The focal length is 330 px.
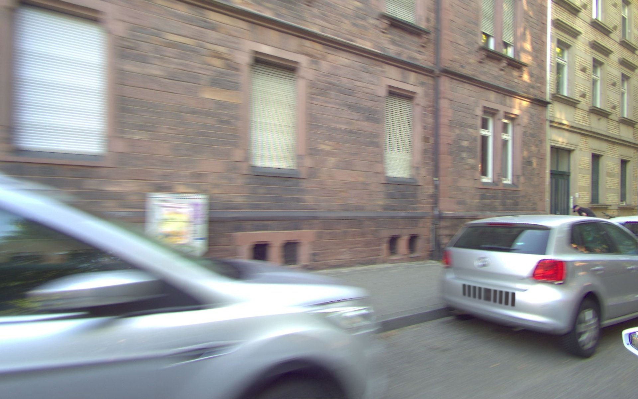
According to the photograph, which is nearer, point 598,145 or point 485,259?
point 485,259

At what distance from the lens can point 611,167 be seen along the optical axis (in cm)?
1412

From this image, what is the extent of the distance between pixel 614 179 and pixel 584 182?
9.83 ft

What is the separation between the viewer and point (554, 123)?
11.4 m

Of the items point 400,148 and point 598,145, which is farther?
point 598,145

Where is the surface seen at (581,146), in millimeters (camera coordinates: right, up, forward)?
(10064, 2066, 12653)

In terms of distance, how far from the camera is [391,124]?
797cm

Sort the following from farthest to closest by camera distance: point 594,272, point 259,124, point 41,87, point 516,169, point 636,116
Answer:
point 636,116 > point 516,169 > point 259,124 > point 41,87 > point 594,272

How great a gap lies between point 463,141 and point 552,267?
5.92 m

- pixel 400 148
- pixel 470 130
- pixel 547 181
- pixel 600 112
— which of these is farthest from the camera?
pixel 600 112

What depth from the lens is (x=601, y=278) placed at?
3656 mm

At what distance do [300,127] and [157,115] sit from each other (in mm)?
2541

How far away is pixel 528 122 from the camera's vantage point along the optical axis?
1038cm

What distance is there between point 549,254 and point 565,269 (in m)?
0.21

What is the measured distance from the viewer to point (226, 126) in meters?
5.74

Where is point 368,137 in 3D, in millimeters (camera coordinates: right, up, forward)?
(1049, 1399, 7362)

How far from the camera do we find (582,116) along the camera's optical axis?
12625 mm

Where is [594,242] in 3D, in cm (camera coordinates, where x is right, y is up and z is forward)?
(330, -47, 396)

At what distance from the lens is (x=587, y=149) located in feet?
42.4

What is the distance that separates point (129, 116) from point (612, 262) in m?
6.73

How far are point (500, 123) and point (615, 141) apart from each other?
317 inches

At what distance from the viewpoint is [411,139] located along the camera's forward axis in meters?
8.18

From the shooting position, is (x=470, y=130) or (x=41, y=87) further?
(x=470, y=130)
